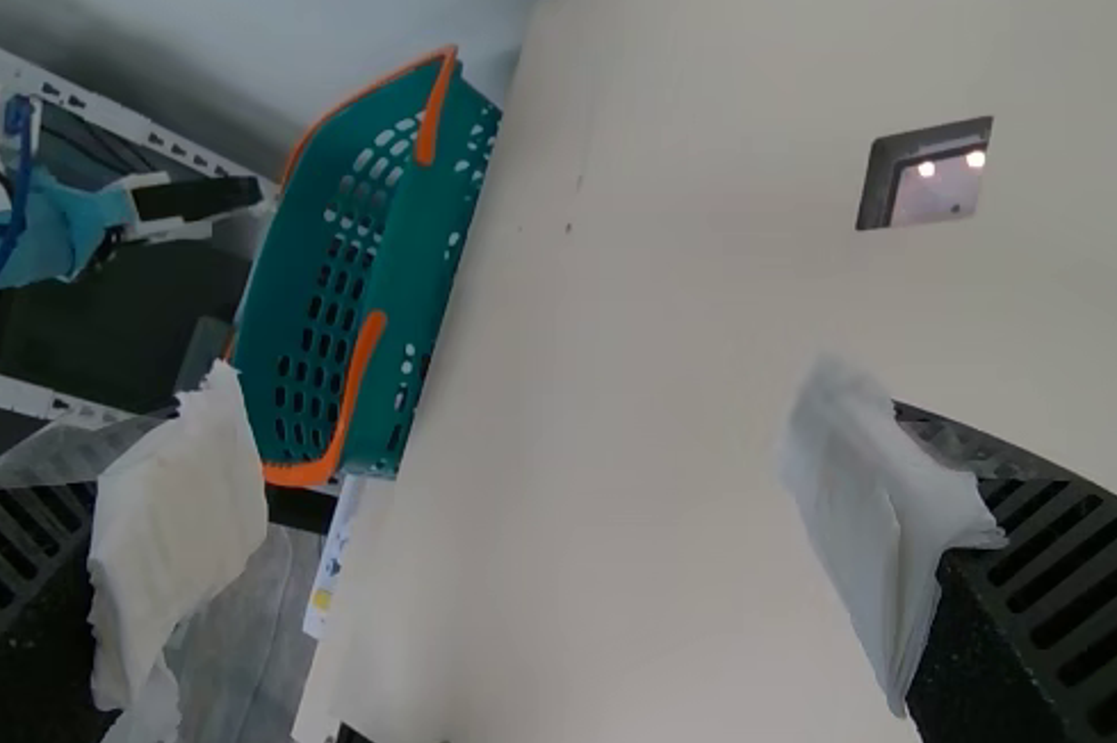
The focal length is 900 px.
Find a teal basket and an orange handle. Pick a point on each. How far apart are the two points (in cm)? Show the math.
Teal basket: pixel (427, 140), depth ≈ 69.6 cm
Orange handle: pixel (306, 475), depth ≈ 70.2 cm
Difference across the image ≈ 27.8 cm
Depth difference = 70.2 - 69.6 = 0.6 cm
Distance = √(difference across the image² + depth difference²) = √(27.8² + 0.6²) = 27.8 cm
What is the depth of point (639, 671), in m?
0.472
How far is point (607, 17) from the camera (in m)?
0.661
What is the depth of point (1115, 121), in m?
0.366
